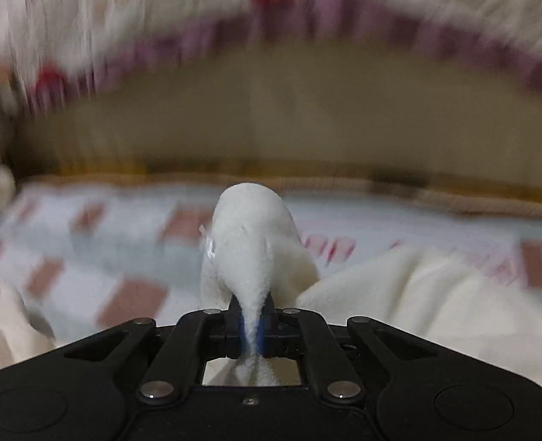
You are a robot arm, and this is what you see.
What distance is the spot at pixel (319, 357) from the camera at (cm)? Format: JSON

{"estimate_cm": 7.0}

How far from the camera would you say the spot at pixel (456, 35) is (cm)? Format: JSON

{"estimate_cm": 23.6}

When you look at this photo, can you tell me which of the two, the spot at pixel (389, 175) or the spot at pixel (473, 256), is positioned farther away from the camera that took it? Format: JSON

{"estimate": "spot at pixel (389, 175)"}

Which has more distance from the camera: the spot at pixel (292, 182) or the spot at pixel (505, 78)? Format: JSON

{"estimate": "spot at pixel (292, 182)"}

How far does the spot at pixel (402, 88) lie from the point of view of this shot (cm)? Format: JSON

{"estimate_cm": 31.3}

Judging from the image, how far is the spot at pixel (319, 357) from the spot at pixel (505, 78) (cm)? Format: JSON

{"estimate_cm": 35.6}

